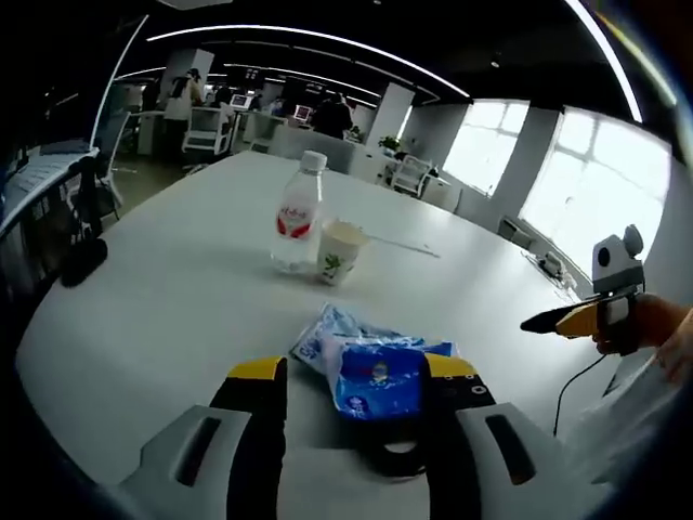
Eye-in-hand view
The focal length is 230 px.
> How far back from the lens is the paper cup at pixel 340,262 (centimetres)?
The camera is 31.5 centimetres from the paper cup at pixel 340,262.
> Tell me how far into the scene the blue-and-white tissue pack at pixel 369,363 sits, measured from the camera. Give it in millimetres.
About 183 millimetres.
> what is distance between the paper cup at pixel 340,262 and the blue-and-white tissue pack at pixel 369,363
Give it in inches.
Estimated: 6.3 inches.
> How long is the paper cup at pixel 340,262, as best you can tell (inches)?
Somewhere around 3.8 inches.
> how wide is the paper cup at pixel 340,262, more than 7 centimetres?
No
